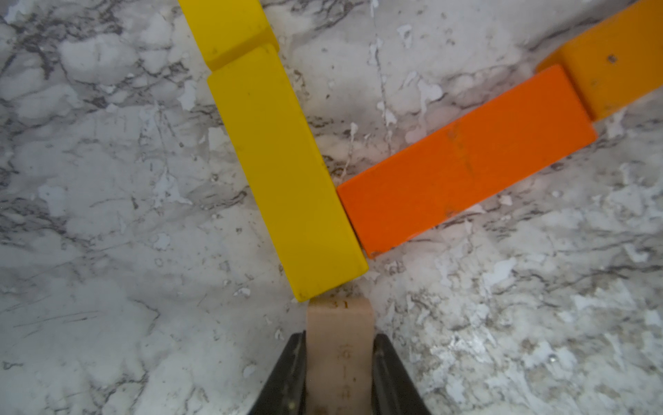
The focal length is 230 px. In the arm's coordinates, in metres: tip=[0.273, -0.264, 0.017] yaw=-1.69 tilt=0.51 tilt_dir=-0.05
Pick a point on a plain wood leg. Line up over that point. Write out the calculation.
Plain wood leg: pixel (339, 315)
Spot straight below the gripper: (334, 343)
Gap right in the picture: about 0.002 m
Gap up in the picture: about 0.013 m
Picture right, in the arm's axes = (cos(yaw), sin(yaw)) = (cos(-1.69), sin(-1.69)) = (-0.119, -0.993)
Picture up, in the arm's axes = (-sin(yaw), cos(yaw)) = (0.993, -0.119)
Move = gap right * picture right + gap up * picture up = 0.002 * (-0.119, -0.993) + 0.013 * (0.993, -0.119) = (0.013, -0.004) m
Target = tip + move = (0.273, -0.264) + (0.013, -0.004) = (0.286, -0.268) m
Distance to move = sqrt(0.013^2 + (-0.004)^2) = 0.014 m
Already lined up (within 0.02 m)? 0.014 < 0.02, so yes
